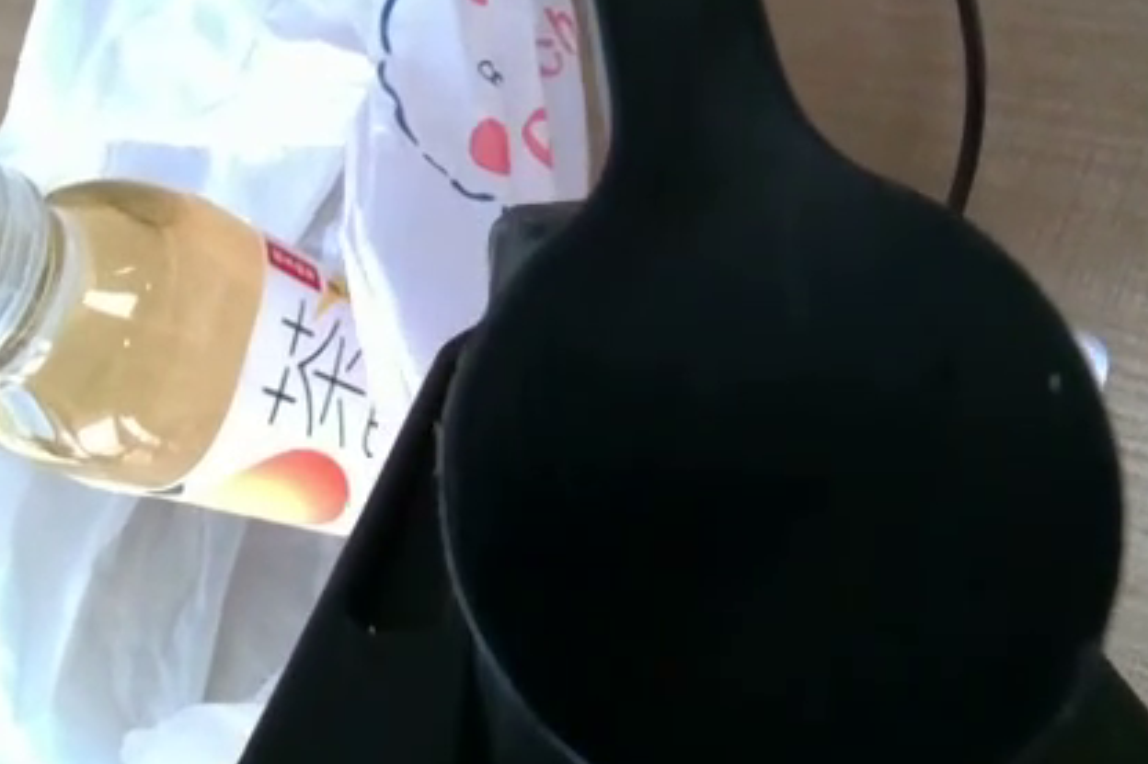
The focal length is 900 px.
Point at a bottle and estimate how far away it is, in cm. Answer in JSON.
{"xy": [139, 335], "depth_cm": 17.1}
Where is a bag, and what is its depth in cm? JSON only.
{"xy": [213, 48], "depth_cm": 28.1}
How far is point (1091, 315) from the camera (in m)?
0.231
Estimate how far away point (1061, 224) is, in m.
0.241
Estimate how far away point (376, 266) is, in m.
0.191
